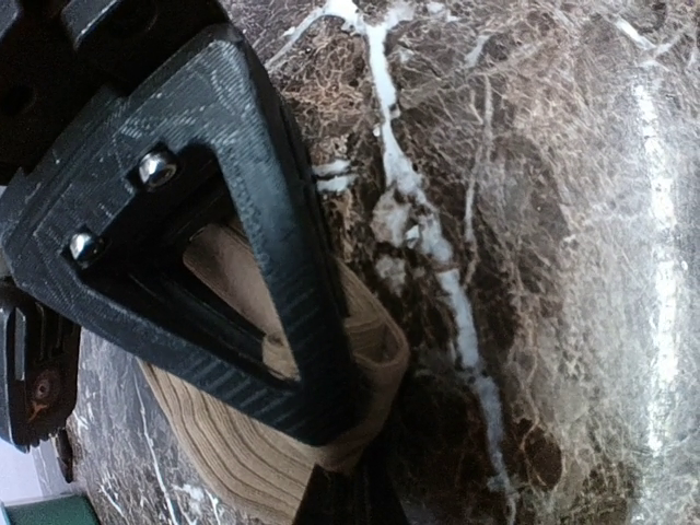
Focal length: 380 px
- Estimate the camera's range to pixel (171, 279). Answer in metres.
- 0.087 metres.
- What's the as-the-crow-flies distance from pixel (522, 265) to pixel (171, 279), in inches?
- 3.3 inches.
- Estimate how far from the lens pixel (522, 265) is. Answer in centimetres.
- 7.9 centimetres.
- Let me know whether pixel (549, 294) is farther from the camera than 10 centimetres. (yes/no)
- No.
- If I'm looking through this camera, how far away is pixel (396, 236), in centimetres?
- 9.7 centimetres.
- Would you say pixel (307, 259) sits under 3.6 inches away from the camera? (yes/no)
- Yes.
